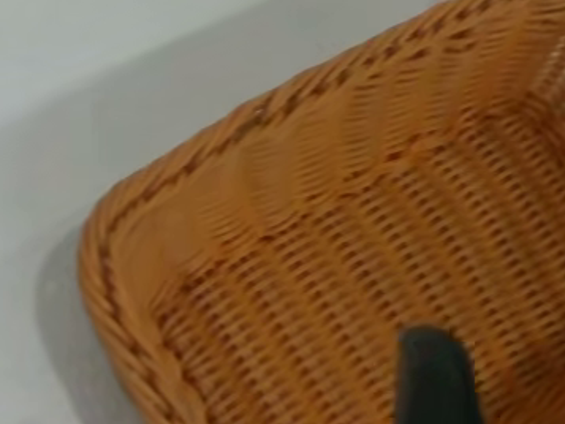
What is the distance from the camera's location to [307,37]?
1.588ft

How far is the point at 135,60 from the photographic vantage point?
0.454 meters

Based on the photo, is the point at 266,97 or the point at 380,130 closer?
the point at 266,97

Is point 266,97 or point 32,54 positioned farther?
point 32,54

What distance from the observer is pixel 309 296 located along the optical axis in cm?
43.2

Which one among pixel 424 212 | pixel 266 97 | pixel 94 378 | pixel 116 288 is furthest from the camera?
pixel 424 212

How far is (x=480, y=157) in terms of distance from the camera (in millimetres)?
474

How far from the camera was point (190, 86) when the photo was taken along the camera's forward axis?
1.505 ft

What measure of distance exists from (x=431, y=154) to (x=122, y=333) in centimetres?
20.5

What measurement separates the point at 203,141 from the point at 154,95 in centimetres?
10.9

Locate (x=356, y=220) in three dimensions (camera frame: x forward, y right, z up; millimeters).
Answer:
(448, 34, -4)

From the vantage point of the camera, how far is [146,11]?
462 millimetres

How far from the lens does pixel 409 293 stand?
44.4 centimetres

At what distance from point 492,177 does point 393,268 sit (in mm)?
72

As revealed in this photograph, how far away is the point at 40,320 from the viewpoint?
0.410 m

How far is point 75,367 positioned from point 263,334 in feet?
0.263

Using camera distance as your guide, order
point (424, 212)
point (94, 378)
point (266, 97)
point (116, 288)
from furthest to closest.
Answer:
point (424, 212) → point (94, 378) → point (266, 97) → point (116, 288)

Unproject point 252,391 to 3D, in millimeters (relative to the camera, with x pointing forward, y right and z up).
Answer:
(413, -13, -76)

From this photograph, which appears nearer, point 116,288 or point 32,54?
point 116,288

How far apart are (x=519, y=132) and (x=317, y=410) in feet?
0.577

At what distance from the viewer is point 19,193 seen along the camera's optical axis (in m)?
0.422

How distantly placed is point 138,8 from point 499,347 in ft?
0.764

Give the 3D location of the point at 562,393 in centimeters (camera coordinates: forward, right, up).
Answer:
(44.6, 12.7, -8.2)
